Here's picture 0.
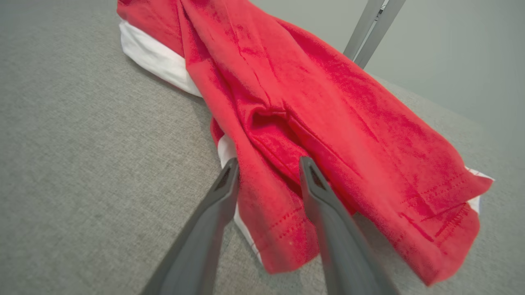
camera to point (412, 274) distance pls It's about 0.123 m away.
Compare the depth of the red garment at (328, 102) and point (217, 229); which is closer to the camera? Point (217, 229) is closer.
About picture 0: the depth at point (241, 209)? 0.109 m, roughly.
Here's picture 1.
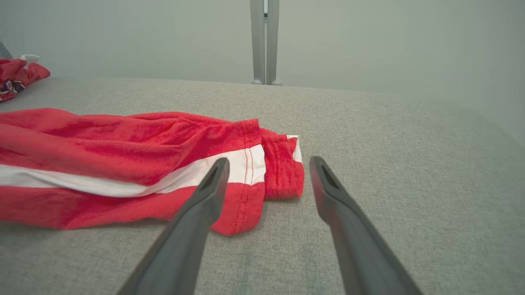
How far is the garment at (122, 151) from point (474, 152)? Around 0.401 m, point to point.
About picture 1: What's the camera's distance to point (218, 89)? Approximately 0.370 m.
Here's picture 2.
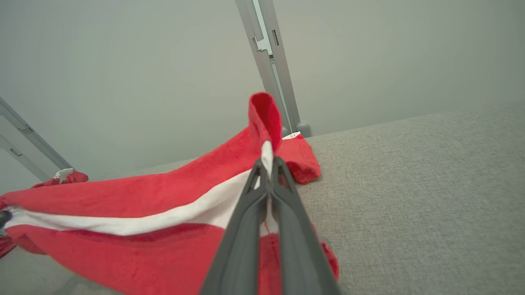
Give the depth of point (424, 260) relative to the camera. Looks like 0.145 m.
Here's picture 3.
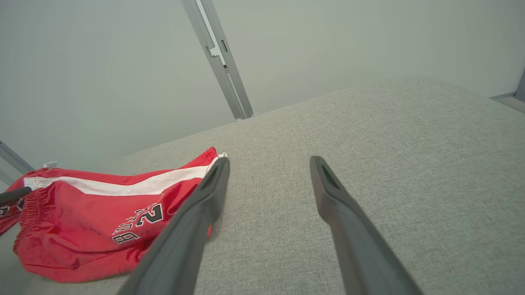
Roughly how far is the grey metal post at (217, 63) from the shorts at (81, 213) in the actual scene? It comes to 0.557 m.
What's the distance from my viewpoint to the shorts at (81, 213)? About 0.235 m from the camera.
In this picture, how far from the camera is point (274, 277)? Somewhere near 0.174 m.
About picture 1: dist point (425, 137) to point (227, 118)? Roughly 0.272 m.
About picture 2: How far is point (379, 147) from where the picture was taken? Depth: 0.258 m.
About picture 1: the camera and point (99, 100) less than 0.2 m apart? nope
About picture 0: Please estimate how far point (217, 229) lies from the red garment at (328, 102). Around 0.106 m, point to point.
